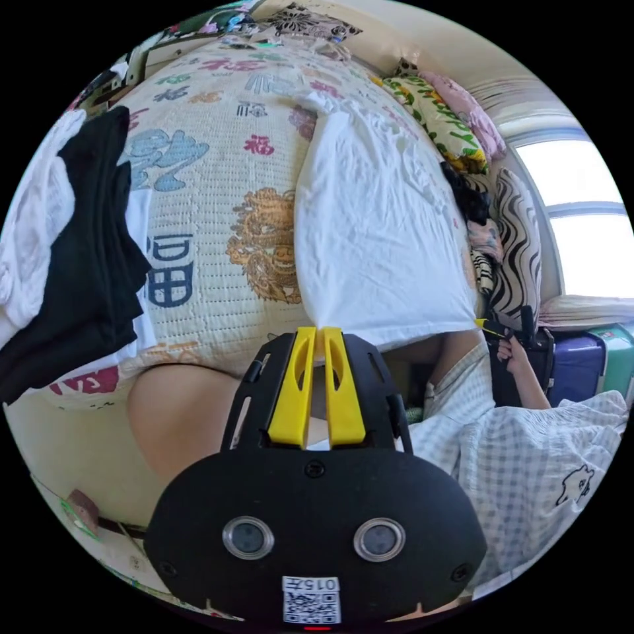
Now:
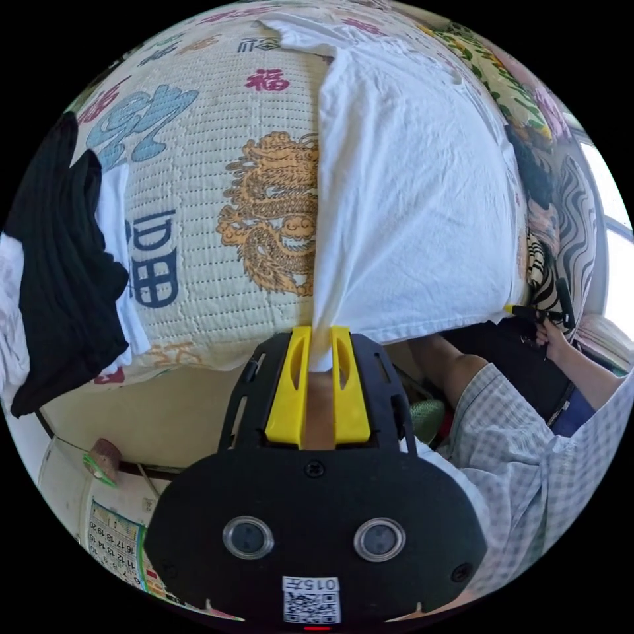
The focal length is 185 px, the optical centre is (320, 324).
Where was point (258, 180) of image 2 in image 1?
[256, 221]
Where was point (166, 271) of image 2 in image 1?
[183, 278]
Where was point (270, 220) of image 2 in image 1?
[265, 249]
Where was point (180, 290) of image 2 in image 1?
[194, 293]
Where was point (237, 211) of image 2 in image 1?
[241, 241]
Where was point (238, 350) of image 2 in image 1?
[239, 350]
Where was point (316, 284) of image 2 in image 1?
[304, 294]
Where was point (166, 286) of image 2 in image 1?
[181, 290]
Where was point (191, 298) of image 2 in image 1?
[203, 300]
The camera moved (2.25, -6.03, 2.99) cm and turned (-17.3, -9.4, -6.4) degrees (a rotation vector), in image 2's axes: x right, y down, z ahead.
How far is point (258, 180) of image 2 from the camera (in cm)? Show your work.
Match in image 1: (256, 221)
Lens distortion: too large to triangulate
Depth ≈ 12.7 cm
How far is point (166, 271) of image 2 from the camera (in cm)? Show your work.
Match in image 1: (183, 278)
Lens distortion: too large to triangulate
Depth ≈ 11.6 cm
